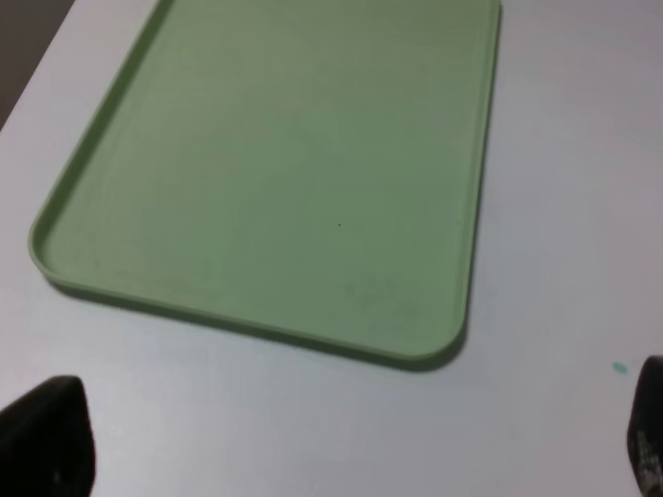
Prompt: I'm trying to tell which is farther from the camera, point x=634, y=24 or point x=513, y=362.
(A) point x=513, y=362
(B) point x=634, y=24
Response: B

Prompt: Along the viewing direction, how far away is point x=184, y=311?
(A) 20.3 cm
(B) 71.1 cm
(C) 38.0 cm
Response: C

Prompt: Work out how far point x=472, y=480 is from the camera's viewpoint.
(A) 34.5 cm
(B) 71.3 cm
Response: A

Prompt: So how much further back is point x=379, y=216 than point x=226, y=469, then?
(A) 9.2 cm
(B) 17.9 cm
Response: A

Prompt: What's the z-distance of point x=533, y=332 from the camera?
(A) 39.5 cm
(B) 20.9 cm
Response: A

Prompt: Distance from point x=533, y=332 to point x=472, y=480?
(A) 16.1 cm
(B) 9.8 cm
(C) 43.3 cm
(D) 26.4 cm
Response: B

